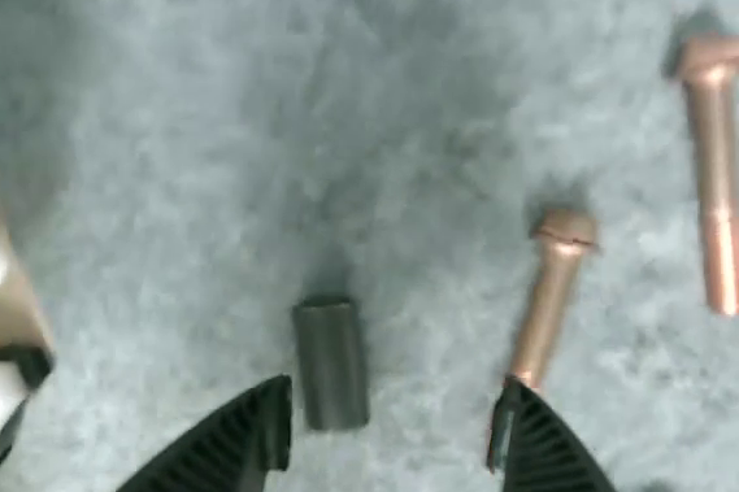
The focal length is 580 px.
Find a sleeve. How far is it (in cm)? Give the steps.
Pixel: (331, 362)
Edge pixels: (326, 294), (335, 431)
Apparent span = √((335 - 326)² + (431 - 294)²) = 137 px
Actual span ≈ 3.5 cm
Distance from the camera = focal length · actual span / apparent span = 580 · 3.5 / 137 = 14.8 cm
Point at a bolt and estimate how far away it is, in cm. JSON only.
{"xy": [553, 297], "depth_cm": 15.3}
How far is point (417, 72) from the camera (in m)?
0.148
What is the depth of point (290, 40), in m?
0.146
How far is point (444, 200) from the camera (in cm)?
15.2
